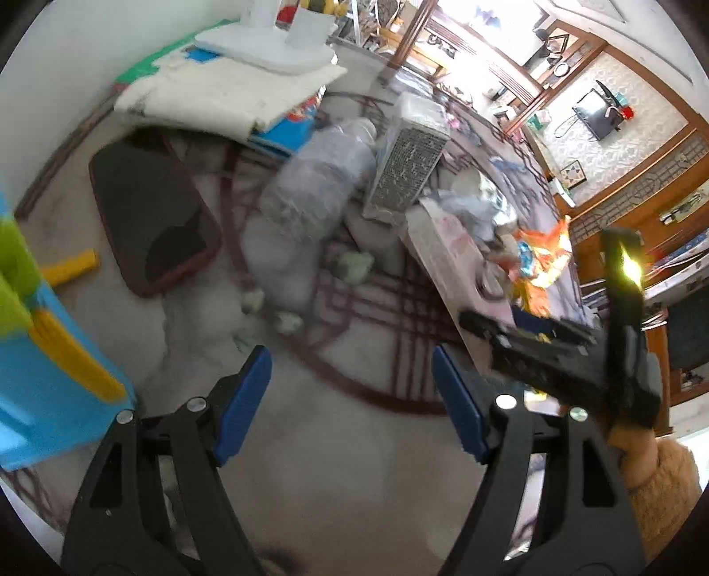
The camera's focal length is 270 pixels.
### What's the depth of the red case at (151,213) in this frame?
16.4 cm

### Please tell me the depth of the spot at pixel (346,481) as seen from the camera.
15.7 cm

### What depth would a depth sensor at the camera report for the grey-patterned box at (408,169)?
19.8 cm

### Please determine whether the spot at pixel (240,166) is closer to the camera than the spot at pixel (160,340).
no

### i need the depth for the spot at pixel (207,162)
20.7 cm

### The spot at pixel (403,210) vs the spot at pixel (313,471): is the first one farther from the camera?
yes

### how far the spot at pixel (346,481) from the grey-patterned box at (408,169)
24.1 cm

